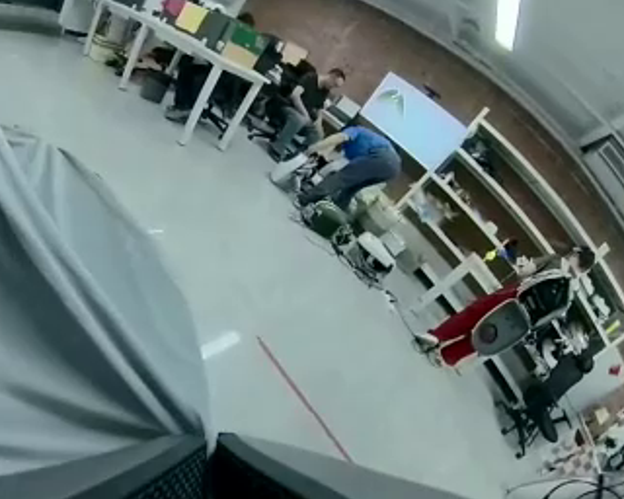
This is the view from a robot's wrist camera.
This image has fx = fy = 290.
- the spot at pixel (x=94, y=154) distance to camera: 1.5 m
- the spot at pixel (x=82, y=34) distance to camera: 3.2 m
- measured depth of the spot at pixel (x=420, y=47): 3.9 m
- distance camera to the spot at pixel (x=254, y=256): 1.8 m
- farthest of the spot at pixel (x=277, y=293) and the spot at pixel (x=424, y=342): The spot at pixel (x=424, y=342)
- the spot at pixel (x=293, y=369) depth estimate: 1.3 m
